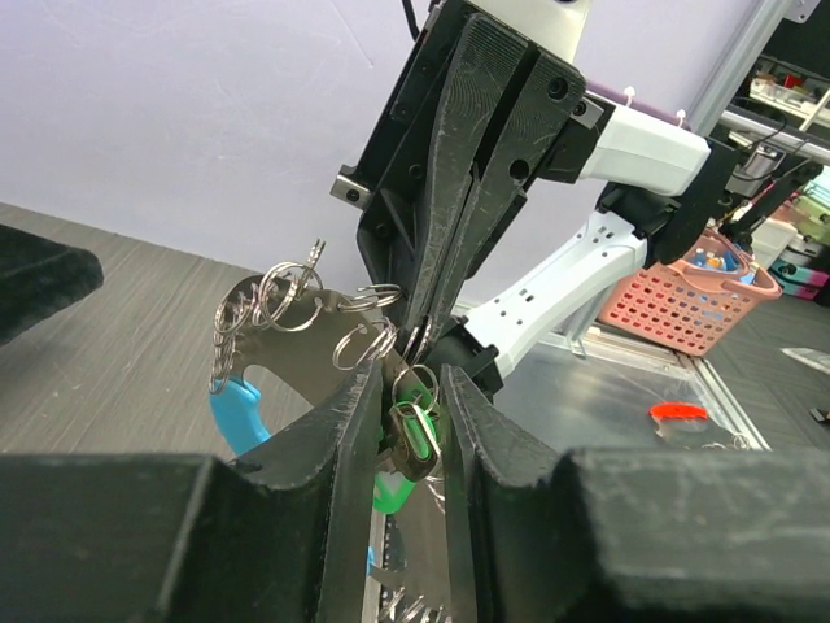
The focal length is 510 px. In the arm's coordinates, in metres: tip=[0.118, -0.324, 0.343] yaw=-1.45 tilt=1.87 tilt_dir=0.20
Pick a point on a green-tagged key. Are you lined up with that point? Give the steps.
Green-tagged key: pixel (413, 435)
Where the gripper would land if it went straight down: (388, 426)
Error right in the image: about 0.008 m
Error up in the image: about 0.003 m
Image right, in the arm's axes = (cos(yaw), sin(yaw)) = (cos(-1.45), sin(-1.45)) = (0.121, -0.993)
Image up, in the arm's axes = (-sin(yaw), cos(yaw)) = (0.993, 0.121)
Move = error right * image right + error up * image up = 0.008 * (0.121, -0.993) + 0.003 * (0.993, 0.121) = (0.004, -0.008) m
Target = tip + move = (0.118, -0.324) + (0.004, -0.008) = (0.122, -0.332) m
Distance to move = sqrt(0.004^2 + (-0.008)^2) = 0.009 m
Lined up (within 0.02 m)? 0.009 < 0.02, so yes
